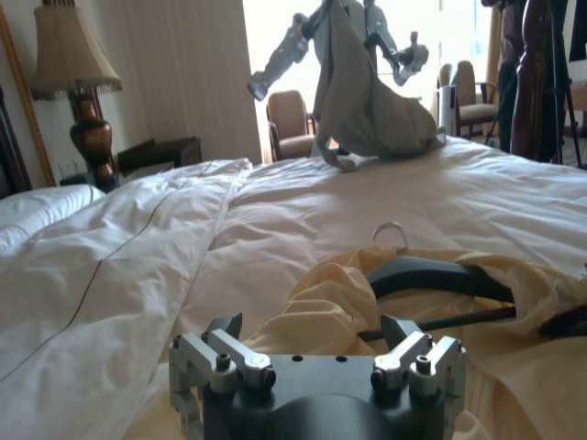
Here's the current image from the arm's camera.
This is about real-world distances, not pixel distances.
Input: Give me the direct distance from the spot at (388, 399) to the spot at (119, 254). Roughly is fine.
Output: 634 mm
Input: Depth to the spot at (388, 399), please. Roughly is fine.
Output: 114 mm
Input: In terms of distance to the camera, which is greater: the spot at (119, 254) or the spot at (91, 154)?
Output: The spot at (91, 154)
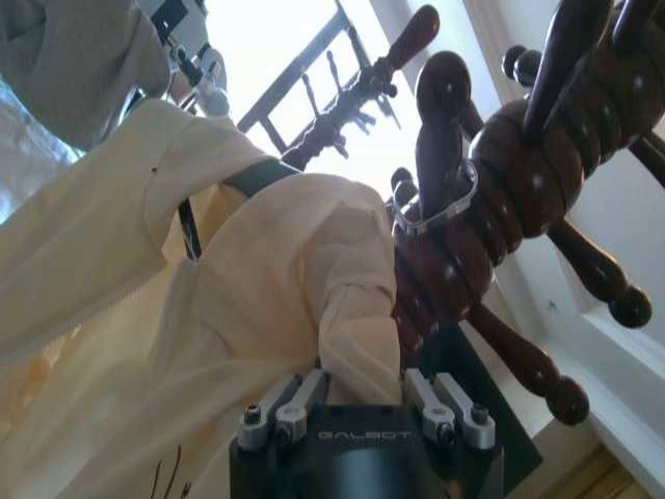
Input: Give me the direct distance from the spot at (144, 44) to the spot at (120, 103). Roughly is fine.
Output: 184 mm
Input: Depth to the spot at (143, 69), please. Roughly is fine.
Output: 1164 mm
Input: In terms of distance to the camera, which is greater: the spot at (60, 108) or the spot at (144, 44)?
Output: The spot at (144, 44)
